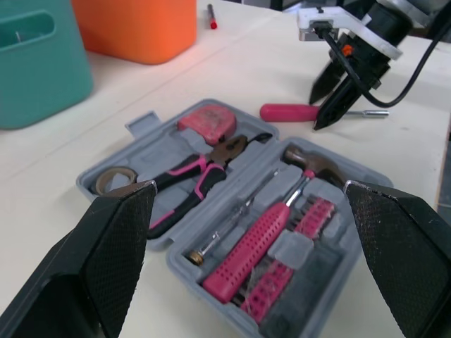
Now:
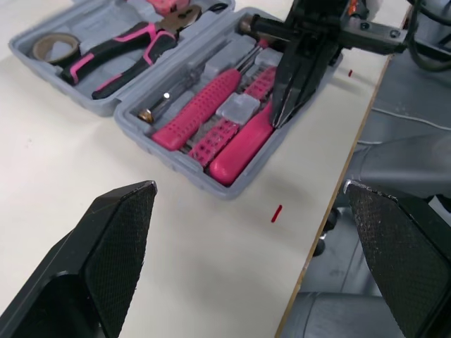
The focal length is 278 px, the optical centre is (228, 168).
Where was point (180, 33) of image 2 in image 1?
[229, 164]
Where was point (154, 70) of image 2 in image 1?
[205, 206]
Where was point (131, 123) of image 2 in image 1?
[182, 268]
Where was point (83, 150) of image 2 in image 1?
hidden
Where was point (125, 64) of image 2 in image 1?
[177, 197]
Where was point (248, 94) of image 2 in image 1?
[300, 232]
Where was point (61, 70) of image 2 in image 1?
hidden
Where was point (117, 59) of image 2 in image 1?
[169, 191]
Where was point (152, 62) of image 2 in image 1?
[203, 196]
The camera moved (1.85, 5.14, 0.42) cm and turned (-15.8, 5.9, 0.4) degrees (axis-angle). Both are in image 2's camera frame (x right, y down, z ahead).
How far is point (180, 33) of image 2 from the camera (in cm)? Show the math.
Same point in image 1: (229, 164)
Lens distortion: small
Without the rotation = (229, 164) rotated by (15.8, -5.9, -0.4) degrees = (199, 85)
Disparity in y = 85 − 33 = 52 px
Pixels from centre = 85 − 168 = -83 px
Depth = (focal length × move down − pixels from centre × move ahead) ÷ disparity = (278 × 5.14 − (-83) × 0.42) ÷ 52 = (1428.92 − (-34.86)) ÷ 52 = 1463.78 ÷ 52 = 28.1 cm
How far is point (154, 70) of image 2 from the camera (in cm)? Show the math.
Same point in image 1: (205, 206)
Lens distortion: small
Without the rotation = (205, 206) rotated by (15.8, -5.9, -0.4) degrees = (176, 129)
Disparity in y = 129 − 70 = 59 px
Pixels from centre = 129 − 168 = -39 px
Depth = (focal length × move down − pixels from centre × move ahead) ÷ disparity = (278 × 5.14 − (-39) × 0.42) ÷ 59 = (1428.92 − (-16.38)) ÷ 59 = 1445.3 ÷ 59 = 24.5 cm
